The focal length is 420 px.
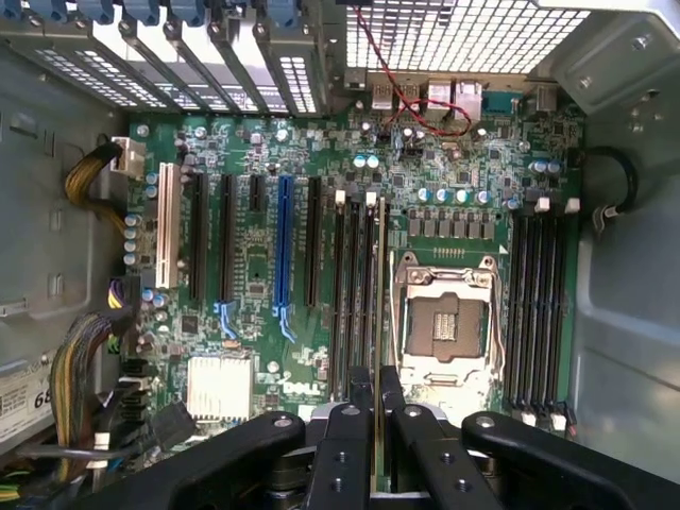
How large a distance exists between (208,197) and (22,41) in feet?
0.42

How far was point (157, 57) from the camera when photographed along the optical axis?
0.21m

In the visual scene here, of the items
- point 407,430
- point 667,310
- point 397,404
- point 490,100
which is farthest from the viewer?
point 490,100

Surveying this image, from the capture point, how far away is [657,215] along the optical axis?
22.3 centimetres

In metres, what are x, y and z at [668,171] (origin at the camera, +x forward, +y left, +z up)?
(0.214, -0.171, 0.046)

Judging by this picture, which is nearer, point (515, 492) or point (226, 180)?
point (515, 492)

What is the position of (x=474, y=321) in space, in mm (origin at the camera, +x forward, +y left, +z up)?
(293, -95, -43)

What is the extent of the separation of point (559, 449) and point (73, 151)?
0.28m

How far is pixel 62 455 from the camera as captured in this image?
8.66 inches

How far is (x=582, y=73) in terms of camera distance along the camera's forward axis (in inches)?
8.61

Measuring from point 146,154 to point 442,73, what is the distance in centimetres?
20.9

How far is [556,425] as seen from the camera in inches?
10.95

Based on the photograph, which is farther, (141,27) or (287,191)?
(287,191)

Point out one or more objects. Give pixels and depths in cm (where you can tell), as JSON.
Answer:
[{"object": "motherboard", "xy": [251, 288], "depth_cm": 29.8}, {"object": "red wire", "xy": [410, 107]}]

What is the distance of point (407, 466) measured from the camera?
95 mm

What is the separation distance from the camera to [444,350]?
0.29 metres

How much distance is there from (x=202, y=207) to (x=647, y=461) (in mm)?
301

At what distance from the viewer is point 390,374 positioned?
14.8cm
